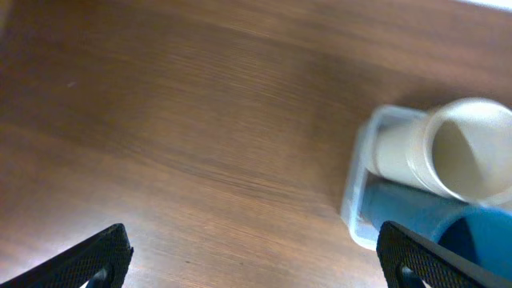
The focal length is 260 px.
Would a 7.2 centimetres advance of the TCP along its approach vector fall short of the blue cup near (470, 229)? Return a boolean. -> True
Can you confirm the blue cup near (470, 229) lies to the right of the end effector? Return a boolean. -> True
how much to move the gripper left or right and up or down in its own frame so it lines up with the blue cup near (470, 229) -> Right by 21.6 centimetres; down by 11.9 centimetres
